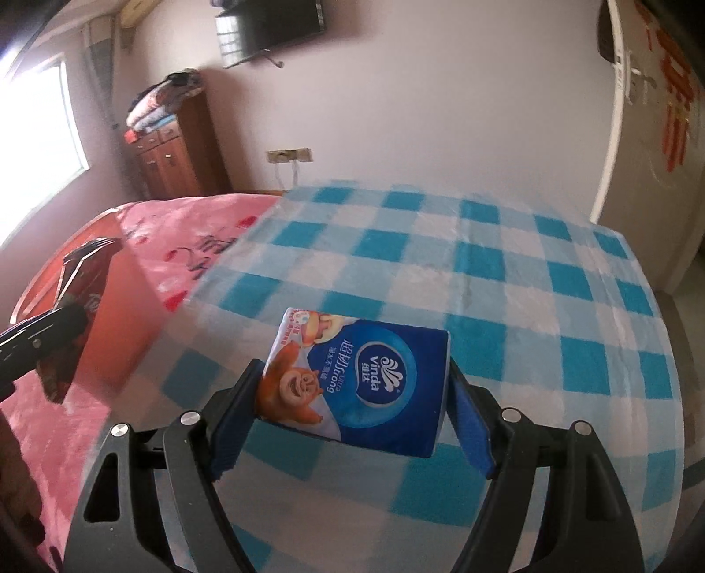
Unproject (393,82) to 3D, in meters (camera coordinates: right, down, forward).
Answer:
(0.181, -0.997, 1.005)

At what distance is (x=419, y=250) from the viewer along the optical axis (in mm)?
291

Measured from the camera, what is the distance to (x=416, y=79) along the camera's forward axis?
0.952 meters

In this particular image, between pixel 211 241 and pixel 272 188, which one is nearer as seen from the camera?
pixel 211 241

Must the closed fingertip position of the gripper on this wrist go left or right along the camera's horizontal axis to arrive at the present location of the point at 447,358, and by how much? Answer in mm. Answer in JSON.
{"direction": "right", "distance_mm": 35}

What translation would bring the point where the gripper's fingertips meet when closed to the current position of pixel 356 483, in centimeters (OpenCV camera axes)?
(0.0, 8.5, 1.2)

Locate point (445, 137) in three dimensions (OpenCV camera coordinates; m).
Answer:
(0.438, -0.752, 1.118)

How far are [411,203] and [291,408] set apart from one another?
335 mm

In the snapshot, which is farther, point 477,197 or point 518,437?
point 477,197

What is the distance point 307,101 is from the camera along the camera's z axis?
1.222m

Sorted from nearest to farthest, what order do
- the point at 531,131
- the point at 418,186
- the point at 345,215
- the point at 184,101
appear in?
the point at 345,215 → the point at 418,186 → the point at 531,131 → the point at 184,101

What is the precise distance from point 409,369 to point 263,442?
13.6cm

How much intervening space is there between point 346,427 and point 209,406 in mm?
48

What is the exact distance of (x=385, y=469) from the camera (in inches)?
5.77

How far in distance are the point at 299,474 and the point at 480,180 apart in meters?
1.425

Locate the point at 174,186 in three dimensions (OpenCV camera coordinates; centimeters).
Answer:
(-144.4, -83.8, 169.6)

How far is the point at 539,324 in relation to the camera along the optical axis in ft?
0.668

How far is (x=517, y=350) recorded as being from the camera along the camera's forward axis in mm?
191

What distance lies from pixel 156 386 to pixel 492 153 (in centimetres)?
143.7

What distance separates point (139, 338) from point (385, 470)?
28.3cm

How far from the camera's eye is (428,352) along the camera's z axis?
0.327 ft

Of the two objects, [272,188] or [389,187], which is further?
[272,188]

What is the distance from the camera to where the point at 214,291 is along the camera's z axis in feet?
0.931

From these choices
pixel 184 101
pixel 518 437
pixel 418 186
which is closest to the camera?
pixel 518 437

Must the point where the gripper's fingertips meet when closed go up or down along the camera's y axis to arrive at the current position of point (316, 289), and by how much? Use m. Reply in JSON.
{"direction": "up", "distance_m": 0.038}

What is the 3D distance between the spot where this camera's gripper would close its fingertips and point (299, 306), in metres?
0.137

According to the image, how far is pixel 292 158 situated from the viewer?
60.53 inches
